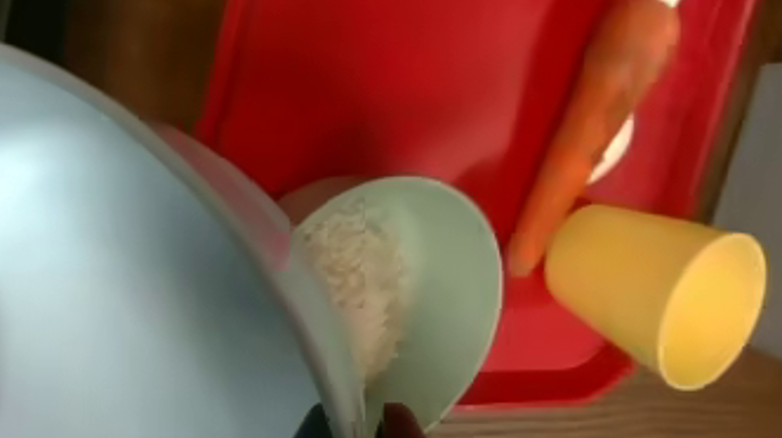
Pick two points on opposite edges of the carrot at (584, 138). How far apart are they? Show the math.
True span: about 14.2 cm
Opposite edges: (517, 274), (654, 0)
Apparent span = sqrt((654 - 517)^2 + (274 - 0)^2) = 306 px
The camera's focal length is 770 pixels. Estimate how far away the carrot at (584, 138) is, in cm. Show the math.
Depth = focal length * true span / apparent span = 770 * 14.2 / 306 = 35.7 cm
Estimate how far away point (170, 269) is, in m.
0.133
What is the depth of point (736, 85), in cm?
45.6
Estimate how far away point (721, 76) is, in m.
0.425
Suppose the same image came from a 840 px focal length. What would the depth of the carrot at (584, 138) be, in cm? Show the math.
Depth = focal length * true span / apparent span = 840 * 14.2 / 306 = 39.0 cm
